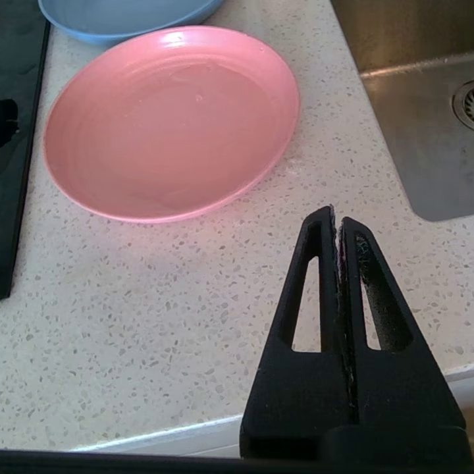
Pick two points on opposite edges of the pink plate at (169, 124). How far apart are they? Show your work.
True size: about 20.0 cm
Opposite edges: (50, 174), (294, 74)
Size in pixels = sqrt((294 - 50)^2 + (174 - 74)^2) = 264 px
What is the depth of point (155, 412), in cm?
25.1
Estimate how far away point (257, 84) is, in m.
0.359
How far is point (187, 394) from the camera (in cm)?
25.4
